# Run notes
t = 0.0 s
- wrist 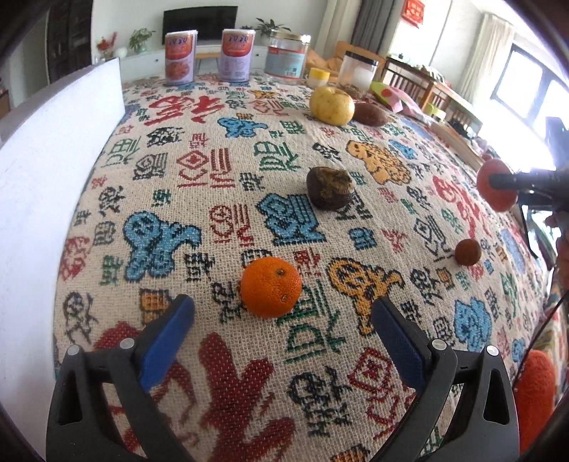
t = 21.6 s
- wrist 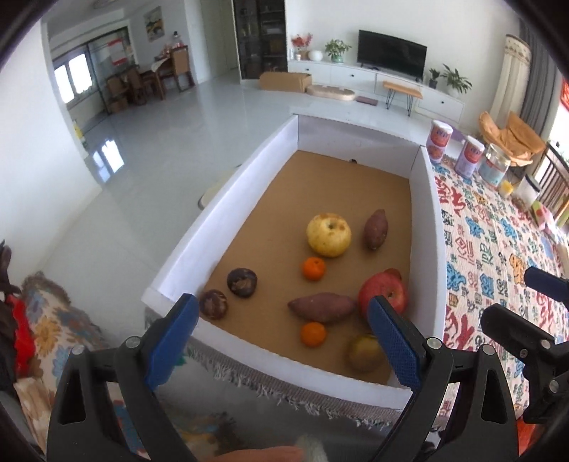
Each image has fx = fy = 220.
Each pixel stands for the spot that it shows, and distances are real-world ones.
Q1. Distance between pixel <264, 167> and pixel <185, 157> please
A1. I get 146.4 cm.

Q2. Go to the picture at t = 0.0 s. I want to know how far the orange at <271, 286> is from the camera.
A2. Depth: 10.3 cm.

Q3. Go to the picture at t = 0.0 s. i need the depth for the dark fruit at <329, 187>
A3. 16.3 cm, roughly.

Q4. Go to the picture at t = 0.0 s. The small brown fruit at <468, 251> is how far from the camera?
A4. It's about 15.6 cm away.

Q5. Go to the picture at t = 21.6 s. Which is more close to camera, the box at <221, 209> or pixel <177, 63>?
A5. The closer one is the box at <221, 209>.

